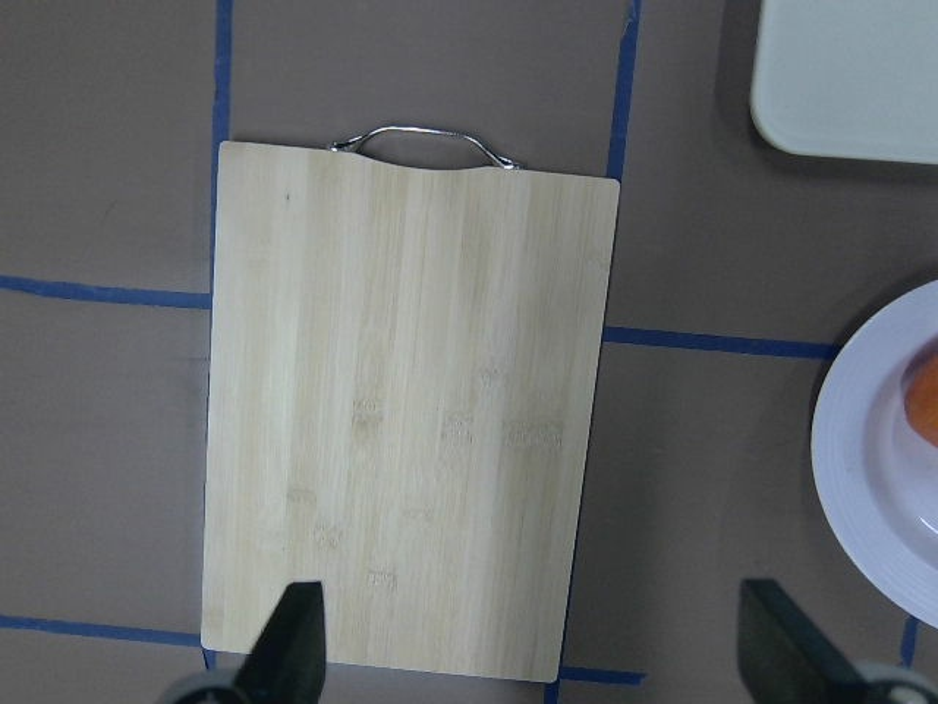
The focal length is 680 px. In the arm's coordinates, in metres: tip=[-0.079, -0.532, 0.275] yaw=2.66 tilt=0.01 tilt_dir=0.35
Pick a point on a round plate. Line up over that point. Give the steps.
Round plate: at (874, 465)
Spot straight below the gripper: (498, 392)
Error right in the image ~ 0.234 m
Error up in the image ~ -0.048 m
Image right, in the arm's axes = (cos(yaw), sin(yaw)) = (cos(2.66), sin(2.66)) = (-0.886, 0.463)
Image up, in the arm's axes = (-sin(yaw), cos(yaw)) = (-0.463, -0.886)
Move = error right * image right + error up * image up = 0.234 * (-0.886, 0.463) + (-0.048) * (-0.463, -0.886) = (-0.185, 0.151) m
Goal = tip + move = (-0.079, -0.532) + (-0.185, 0.151) = (-0.264, -0.381) m
Length of the move = sqrt((-0.185)**2 + 0.151**2) = 0.239 m
Lined up already (within 0.02 m)? 0.239 >= 0.02, so no
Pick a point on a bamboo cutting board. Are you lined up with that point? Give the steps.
Bamboo cutting board: at (408, 314)
Spot straight below the gripper: (498, 392)
Error right in the image ~ -0.056 m
Error up in the image ~ 0.052 m
Image right, in the arm's axes = (cos(yaw), sin(yaw)) = (cos(2.66), sin(2.66)) = (-0.886, 0.463)
Image up, in the arm's axes = (-sin(yaw), cos(yaw)) = (-0.463, -0.886)
Move = error right * image right + error up * image up = -0.056 * (-0.886, 0.463) + 0.052 * (-0.463, -0.886) = (0.026, -0.072) m
Goal = tip + move = (-0.079, -0.532) + (0.026, -0.072) = (-0.053, -0.604) m
Length of the move = sqrt(0.026**2 + (-0.072)**2) = 0.077 m
Lined up (within 0.02 m)? 0.077 >= 0.02, so no
